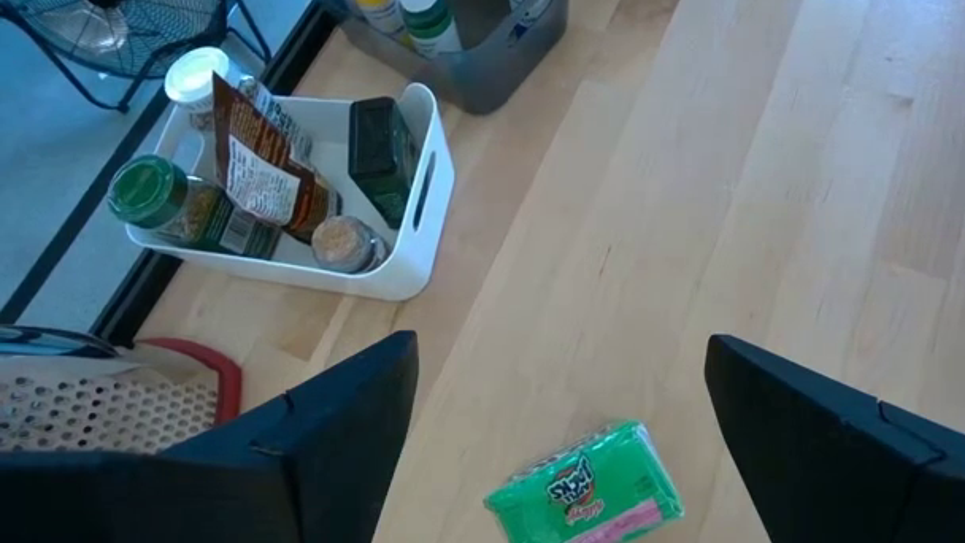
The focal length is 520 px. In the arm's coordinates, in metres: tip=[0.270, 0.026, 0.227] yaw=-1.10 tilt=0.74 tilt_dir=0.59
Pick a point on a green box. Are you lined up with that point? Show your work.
Green box: pixel (588, 486)
Spot straight below the gripper: (571, 435)
Error right in the image ≈ 0.006 m
Error up in the image ≈ -0.028 m
Image right, in the arm's axes = (cos(yaw), sin(yaw)) = (cos(-1.10), sin(-1.10)) = (0.454, -0.891)
Image up, in the arm's axes = (-sin(yaw), cos(yaw)) = (0.891, 0.454)
Move = error right × image right + error up × image up = 0.006 × (0.454, -0.891) + (-0.028) × (0.891, 0.454) = (-0.022, -0.018) m
Target = tip + move = (0.270, 0.026) + (-0.022, -0.018) = (0.248, 0.008) m
Distance to move = √((-0.022)² + (-0.018)²) = 0.028 m
Lined up (within 0.02 m)? 0.028 ≥ 0.02, so no
